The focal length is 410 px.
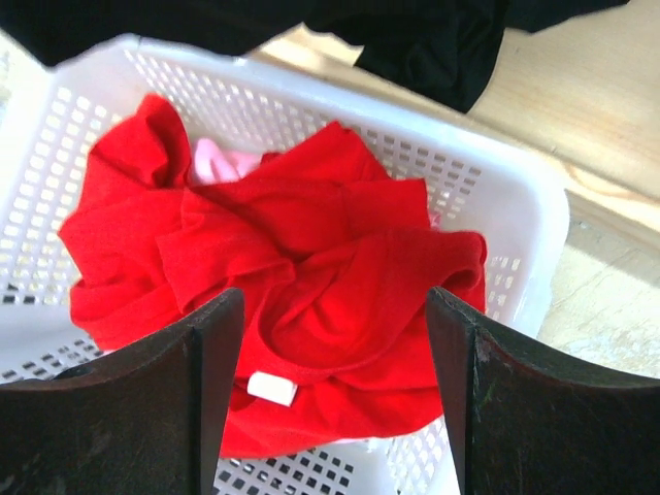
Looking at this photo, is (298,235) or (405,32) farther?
(405,32)

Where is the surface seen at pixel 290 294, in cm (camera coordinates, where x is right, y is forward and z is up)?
(-2.8, 24.2, -2.5)

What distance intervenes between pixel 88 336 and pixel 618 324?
16.27 inches

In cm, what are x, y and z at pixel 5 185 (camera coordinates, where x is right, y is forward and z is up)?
(-22.6, 27.2, 4.6)

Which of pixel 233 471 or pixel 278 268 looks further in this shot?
pixel 233 471

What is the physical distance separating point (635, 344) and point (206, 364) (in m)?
0.31

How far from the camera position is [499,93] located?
1.005 feet

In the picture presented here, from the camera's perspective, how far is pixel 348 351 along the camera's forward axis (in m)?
0.23

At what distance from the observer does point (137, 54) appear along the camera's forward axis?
26.5 centimetres

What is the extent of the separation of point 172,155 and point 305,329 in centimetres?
16.7

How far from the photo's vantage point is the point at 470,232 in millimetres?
204

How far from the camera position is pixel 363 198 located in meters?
0.24

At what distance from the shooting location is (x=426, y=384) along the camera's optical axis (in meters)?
0.22

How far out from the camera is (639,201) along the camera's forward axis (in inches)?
9.59

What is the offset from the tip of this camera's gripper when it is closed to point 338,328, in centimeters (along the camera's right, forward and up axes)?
(0.2, 8.8, -2.8)

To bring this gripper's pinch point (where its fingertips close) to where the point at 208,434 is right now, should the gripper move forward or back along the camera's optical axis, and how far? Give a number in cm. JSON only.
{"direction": "back", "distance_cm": 4.2}

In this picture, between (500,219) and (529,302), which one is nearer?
(529,302)

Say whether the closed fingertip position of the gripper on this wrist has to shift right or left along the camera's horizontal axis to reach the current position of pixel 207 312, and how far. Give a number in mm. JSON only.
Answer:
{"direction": "left", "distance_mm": 35}

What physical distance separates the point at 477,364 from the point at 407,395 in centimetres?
14.2

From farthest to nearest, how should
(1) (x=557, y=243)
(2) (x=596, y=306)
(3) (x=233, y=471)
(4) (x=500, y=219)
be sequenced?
(2) (x=596, y=306) → (3) (x=233, y=471) → (4) (x=500, y=219) → (1) (x=557, y=243)

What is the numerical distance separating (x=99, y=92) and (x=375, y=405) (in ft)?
0.95

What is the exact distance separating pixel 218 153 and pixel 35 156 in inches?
4.88

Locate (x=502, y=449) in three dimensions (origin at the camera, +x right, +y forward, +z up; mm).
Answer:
(34, 81, -40)

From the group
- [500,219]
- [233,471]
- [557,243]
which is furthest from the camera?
[233,471]

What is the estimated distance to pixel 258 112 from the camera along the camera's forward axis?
269mm

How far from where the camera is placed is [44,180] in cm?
29.0

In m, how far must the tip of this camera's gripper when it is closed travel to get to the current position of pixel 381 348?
0.07
